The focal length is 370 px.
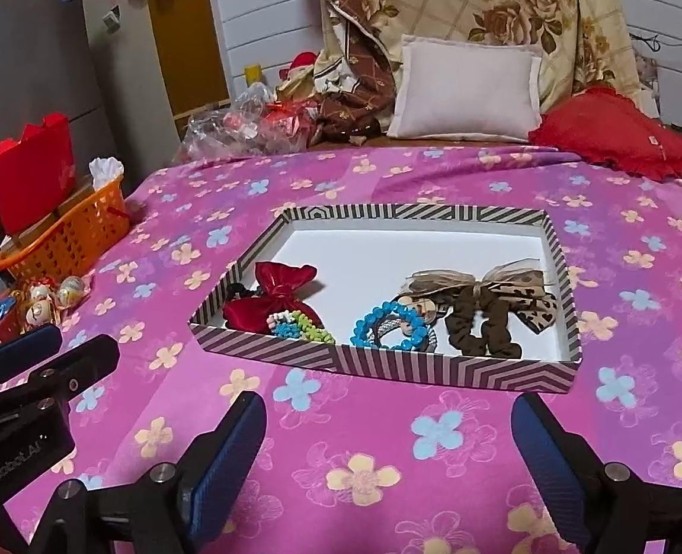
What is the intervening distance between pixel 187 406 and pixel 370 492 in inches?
6.99

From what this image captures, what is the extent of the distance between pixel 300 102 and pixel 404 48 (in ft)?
1.192

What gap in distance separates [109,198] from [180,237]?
21.1cm

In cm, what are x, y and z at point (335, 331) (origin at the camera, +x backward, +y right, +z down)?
(-32.8, -0.6, 4.9)

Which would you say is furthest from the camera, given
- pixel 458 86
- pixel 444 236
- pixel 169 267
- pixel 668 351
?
pixel 458 86

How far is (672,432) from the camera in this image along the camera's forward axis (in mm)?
163

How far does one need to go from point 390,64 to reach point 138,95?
4.121 ft

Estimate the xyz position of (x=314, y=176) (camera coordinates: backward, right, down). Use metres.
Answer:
(-0.692, -0.054, -0.194)

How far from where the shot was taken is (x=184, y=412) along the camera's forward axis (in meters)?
0.283

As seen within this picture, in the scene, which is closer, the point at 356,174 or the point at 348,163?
the point at 356,174

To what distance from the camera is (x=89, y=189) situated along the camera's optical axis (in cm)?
58.4

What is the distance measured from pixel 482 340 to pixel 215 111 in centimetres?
107.5

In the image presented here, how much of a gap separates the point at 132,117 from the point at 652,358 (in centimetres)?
205.3

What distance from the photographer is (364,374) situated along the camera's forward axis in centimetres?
27.5

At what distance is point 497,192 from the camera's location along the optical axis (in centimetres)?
50.7

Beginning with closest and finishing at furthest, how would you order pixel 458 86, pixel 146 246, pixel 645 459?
pixel 645 459
pixel 146 246
pixel 458 86

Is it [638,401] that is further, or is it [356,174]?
[356,174]

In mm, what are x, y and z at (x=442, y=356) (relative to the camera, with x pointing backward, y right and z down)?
(-234, 68, 53)

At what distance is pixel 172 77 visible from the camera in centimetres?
130.5

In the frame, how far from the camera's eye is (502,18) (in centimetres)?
79.8

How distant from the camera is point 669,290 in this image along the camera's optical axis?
273 millimetres

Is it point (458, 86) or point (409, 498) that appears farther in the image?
point (458, 86)

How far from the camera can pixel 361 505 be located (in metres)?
0.195
